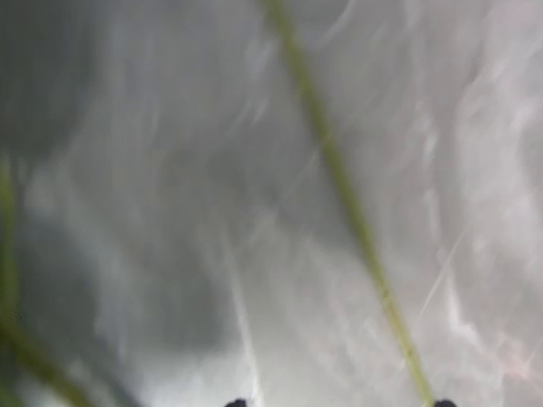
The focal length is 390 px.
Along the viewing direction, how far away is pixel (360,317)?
~12.6cm.
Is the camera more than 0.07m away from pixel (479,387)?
Yes.
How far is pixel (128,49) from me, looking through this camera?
~10.0cm.
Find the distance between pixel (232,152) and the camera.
~10.9cm.
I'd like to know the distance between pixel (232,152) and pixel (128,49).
~3.3cm.
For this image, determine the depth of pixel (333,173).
~11.7cm.
